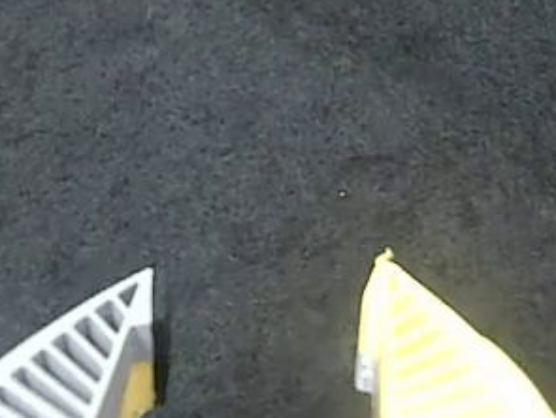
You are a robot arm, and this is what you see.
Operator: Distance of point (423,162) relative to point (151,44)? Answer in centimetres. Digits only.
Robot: 6.8
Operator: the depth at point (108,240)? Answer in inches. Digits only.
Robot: 7.0
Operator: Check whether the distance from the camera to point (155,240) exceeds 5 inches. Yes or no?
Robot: yes
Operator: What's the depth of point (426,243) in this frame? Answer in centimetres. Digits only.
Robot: 18.6
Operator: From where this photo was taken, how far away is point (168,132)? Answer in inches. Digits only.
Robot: 7.5
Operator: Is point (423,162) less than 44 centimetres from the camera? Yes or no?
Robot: yes
